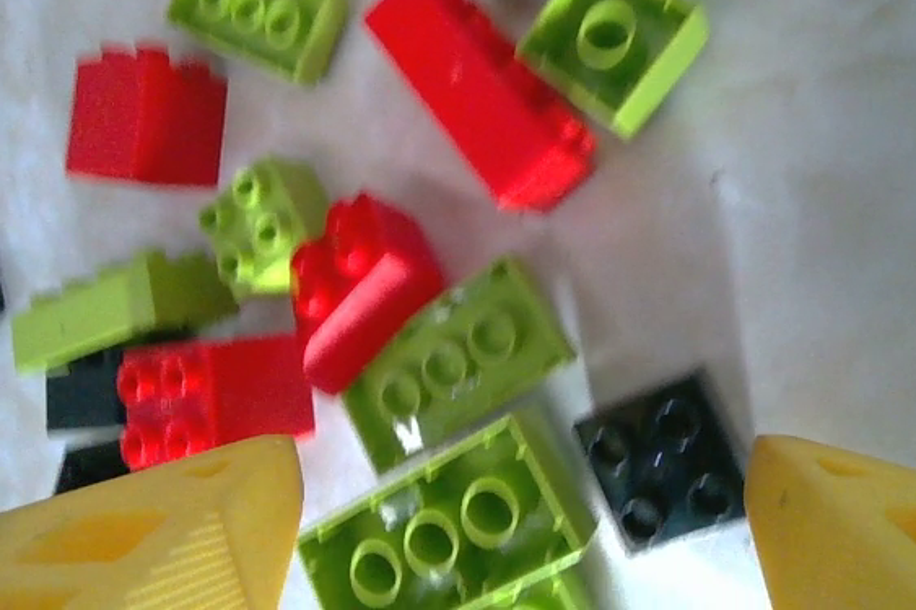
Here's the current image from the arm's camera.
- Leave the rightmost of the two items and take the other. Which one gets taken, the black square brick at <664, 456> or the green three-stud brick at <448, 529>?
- The green three-stud brick
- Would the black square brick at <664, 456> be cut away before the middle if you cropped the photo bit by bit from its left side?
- No
